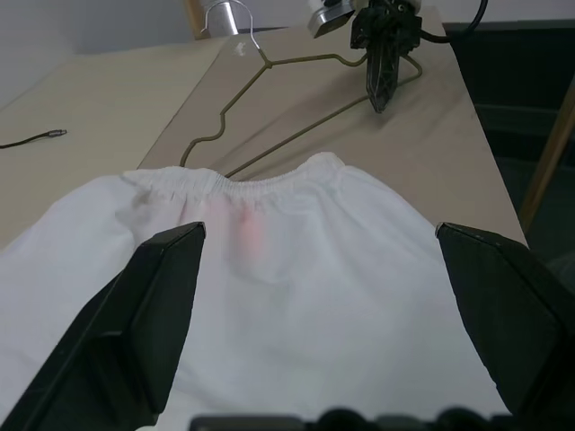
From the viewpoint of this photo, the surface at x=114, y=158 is 463 millimeters away.
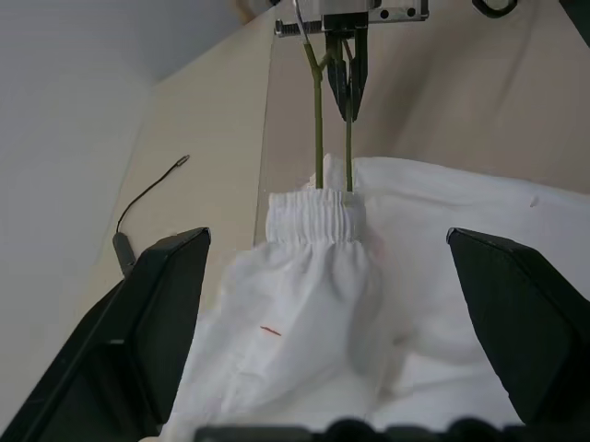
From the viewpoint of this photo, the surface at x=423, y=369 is 272 millimeters away.
